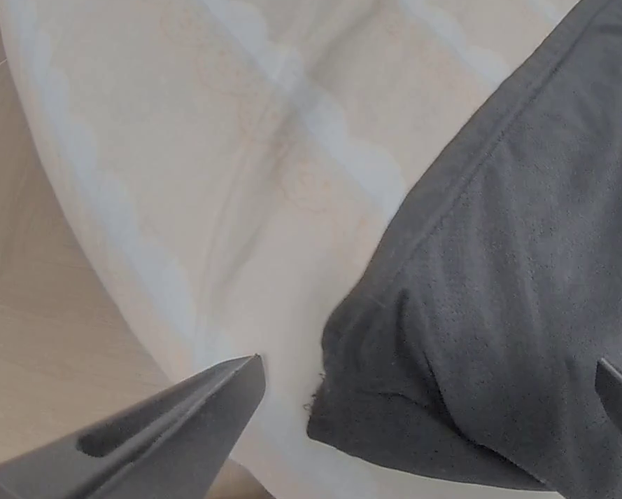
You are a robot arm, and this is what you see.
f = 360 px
| depth to the spot at [275, 17] | 130 mm |
| nearer item, the spot at [327, 309] vs the spot at [182, 2] | the spot at [327, 309] |
| point-to-point distance the spot at [321, 122]–the spot at [541, 331] | 102 mm |
| camera range to the spot at [493, 121] | 117 mm |
| camera-nearest of the spot at [541, 331] and the spot at [321, 122] | the spot at [541, 331] |
